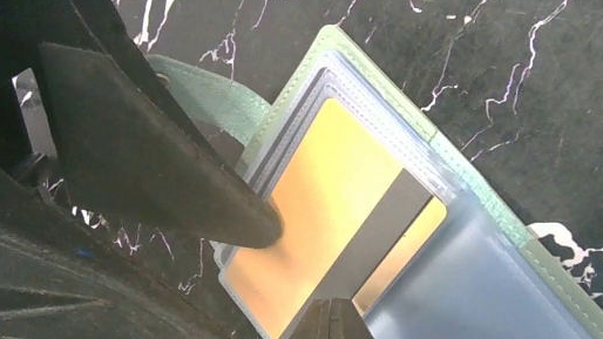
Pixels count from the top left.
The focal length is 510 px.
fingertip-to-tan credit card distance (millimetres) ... 34
